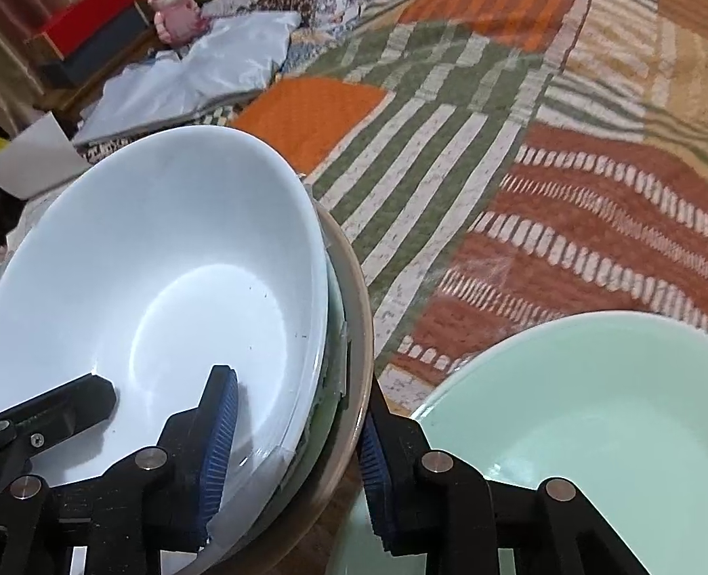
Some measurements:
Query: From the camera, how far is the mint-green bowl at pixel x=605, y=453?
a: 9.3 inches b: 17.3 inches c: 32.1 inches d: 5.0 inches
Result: d: 5.0 inches
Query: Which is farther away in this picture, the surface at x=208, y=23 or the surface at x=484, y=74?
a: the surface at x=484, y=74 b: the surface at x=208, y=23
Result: b: the surface at x=208, y=23
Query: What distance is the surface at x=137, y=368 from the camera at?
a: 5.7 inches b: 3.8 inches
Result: a: 5.7 inches
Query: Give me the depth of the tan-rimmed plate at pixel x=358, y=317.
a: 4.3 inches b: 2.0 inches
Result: a: 4.3 inches
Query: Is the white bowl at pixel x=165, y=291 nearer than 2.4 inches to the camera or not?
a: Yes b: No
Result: b: No
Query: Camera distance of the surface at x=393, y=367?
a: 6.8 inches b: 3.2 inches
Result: a: 6.8 inches
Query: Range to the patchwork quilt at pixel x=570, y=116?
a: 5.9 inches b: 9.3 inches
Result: b: 9.3 inches
